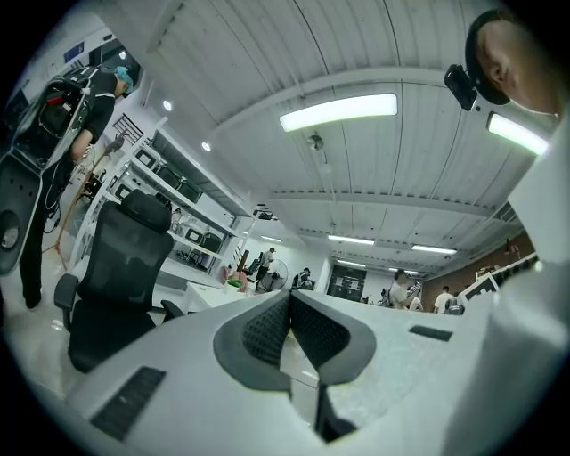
how far is the point at (354, 184) from the point at (327, 129) in real life
(Unit: feet) A rough figure will do. Use a full sentence. Answer: The vector from the point at (327, 129) to the point at (354, 184) has a length of 4 feet.
What is the distance between the camera and the point at (400, 250) in feet? A rough figure will do. Use a full sentence. Answer: The photo places the point at (400, 250) at a depth of 11 feet.
Measure how far the point at (278, 172) and the point at (363, 237) are from each other. (Unit: feet) A rough figure will do. Use a full sentence. Answer: The point at (278, 172) and the point at (363, 237) sit about 10 feet from each other.
Work out how far the point at (363, 237) is from the camera's viewpoint. (Unit: feet) A rough figure will do. Use a full sentence. Answer: The point at (363, 237) has a depth from the camera of 12 feet.
Which sits further from the lens, the point at (209, 240) or the point at (354, 184)? Use a full sentence. Answer: Of the point at (354, 184) and the point at (209, 240), the camera is farther from the point at (354, 184).
Is the distance from the camera to the point at (327, 129) smaller than the distance from the camera to the point at (278, 172)? Return a boolean. Answer: True
distance camera the point at (187, 227)
(Unit: feet) A rough figure will do. Tell me briefly. Answer: The point at (187, 227) sits 5 feet from the camera.
